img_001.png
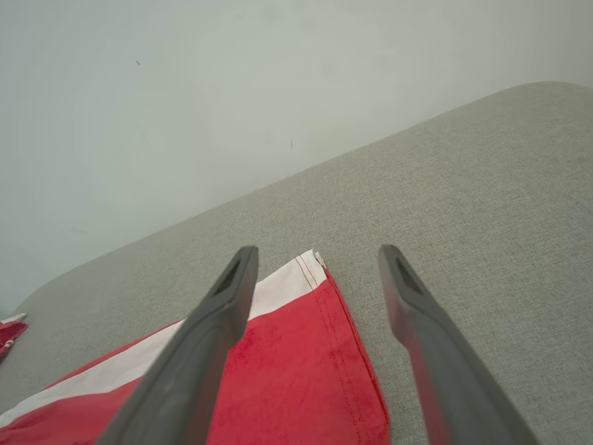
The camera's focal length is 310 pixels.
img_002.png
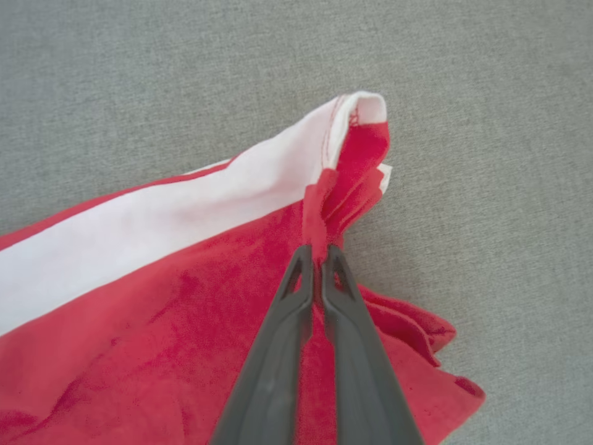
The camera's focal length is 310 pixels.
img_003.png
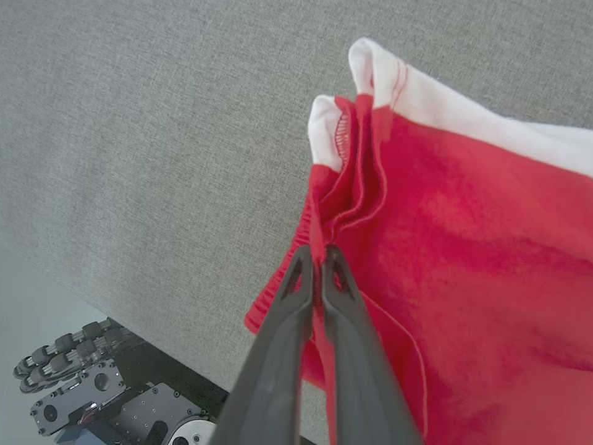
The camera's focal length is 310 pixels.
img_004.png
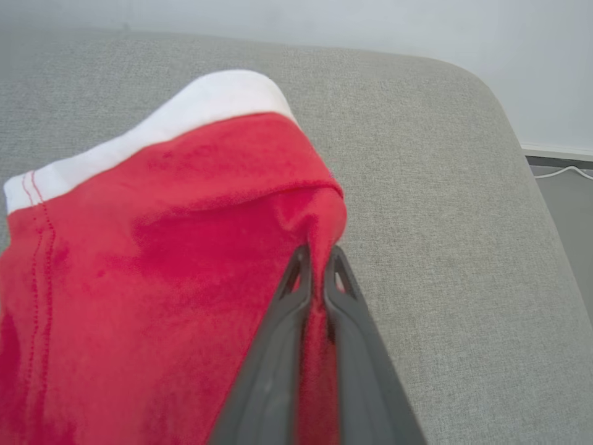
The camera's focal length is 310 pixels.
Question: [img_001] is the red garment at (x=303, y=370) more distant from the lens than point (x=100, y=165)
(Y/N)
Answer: N.

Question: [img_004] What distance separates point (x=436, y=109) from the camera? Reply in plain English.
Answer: Looks like 28.8 cm.

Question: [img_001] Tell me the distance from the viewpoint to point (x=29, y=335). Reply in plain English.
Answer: Maybe 44.7 cm.

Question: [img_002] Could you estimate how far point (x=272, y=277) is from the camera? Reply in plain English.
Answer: 13.8 cm from the camera.

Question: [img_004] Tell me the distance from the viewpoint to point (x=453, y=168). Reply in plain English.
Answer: Approximately 25.5 cm.

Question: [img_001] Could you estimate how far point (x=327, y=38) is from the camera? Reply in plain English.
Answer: 50.1 cm.

